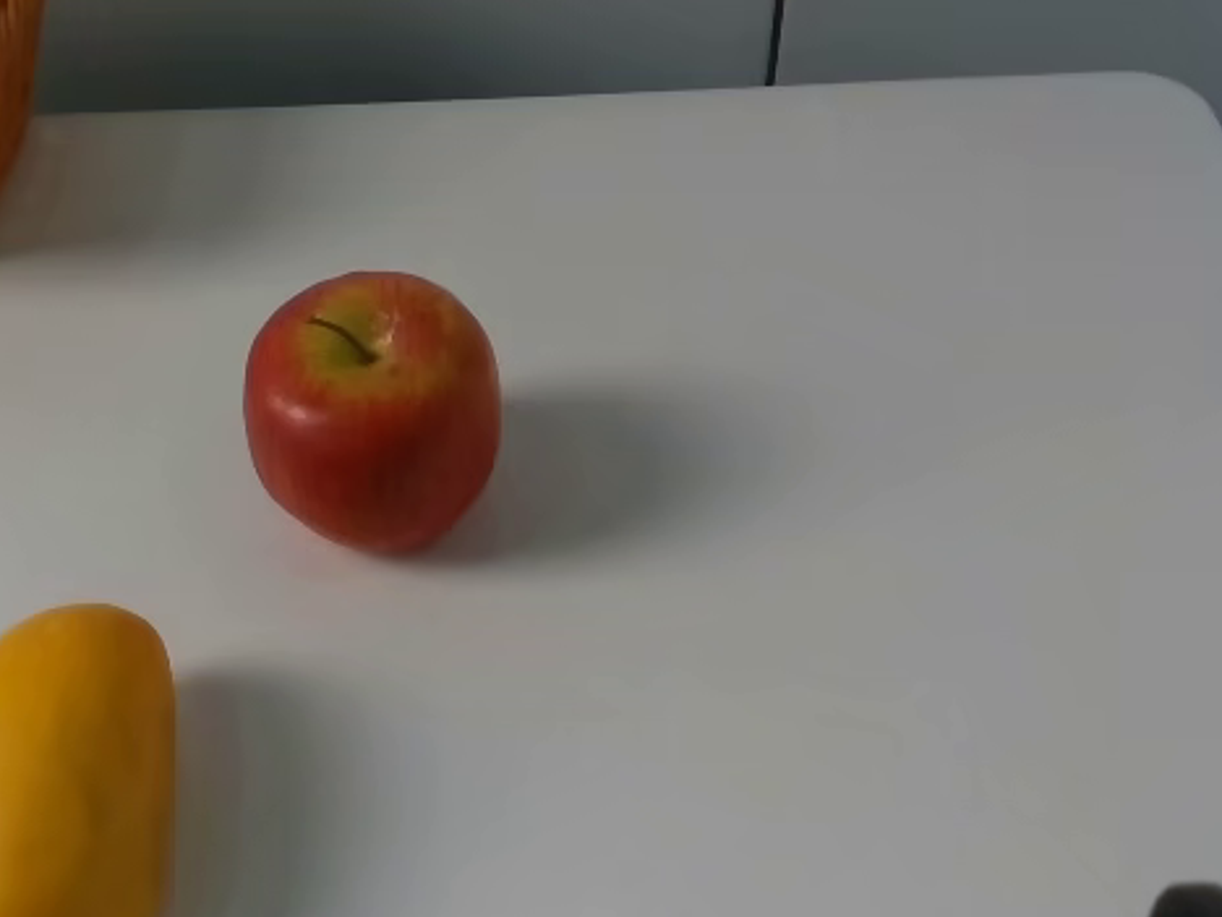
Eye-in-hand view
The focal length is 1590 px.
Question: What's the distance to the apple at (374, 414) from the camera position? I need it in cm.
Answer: 44.9

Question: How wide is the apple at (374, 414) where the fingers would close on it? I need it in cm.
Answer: 7.5

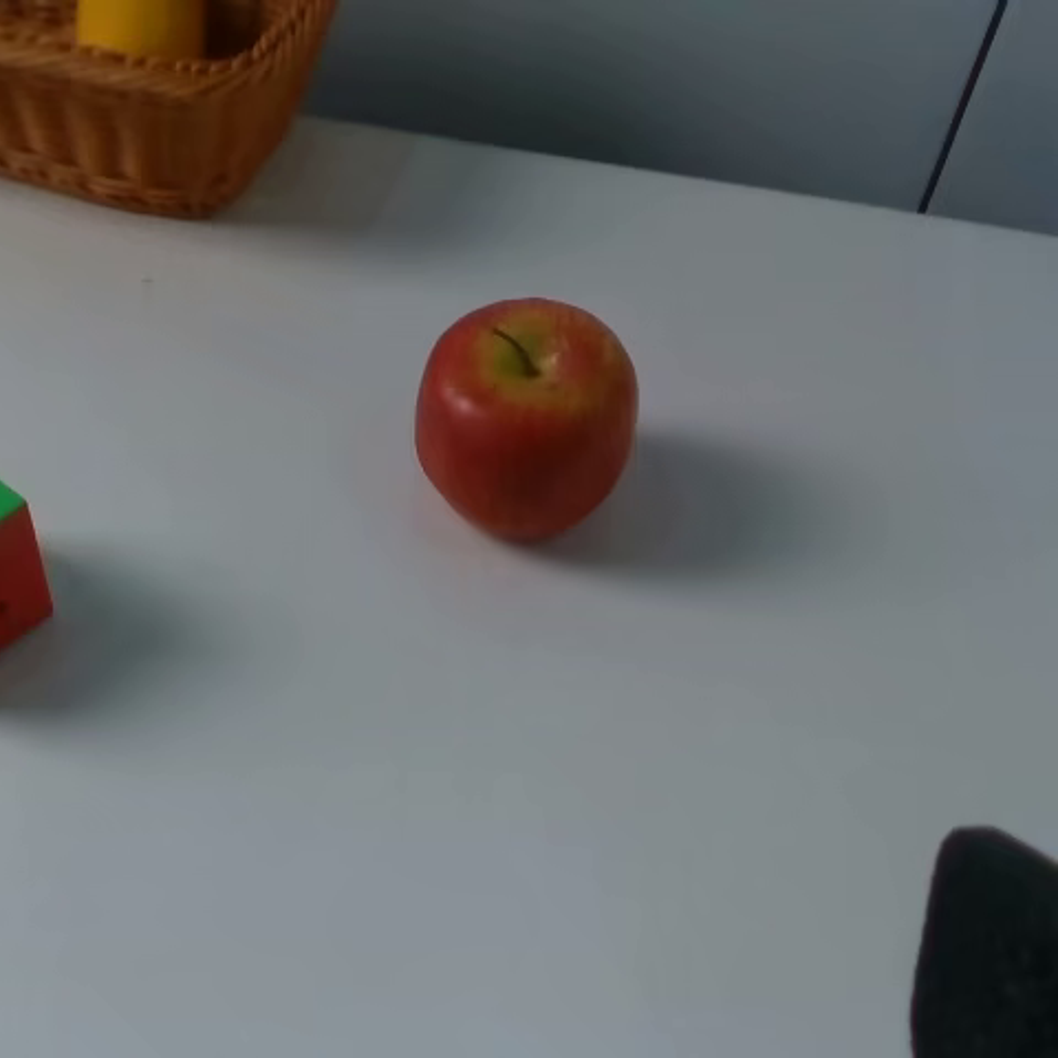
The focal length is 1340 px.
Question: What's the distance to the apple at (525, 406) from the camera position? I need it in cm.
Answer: 44.6

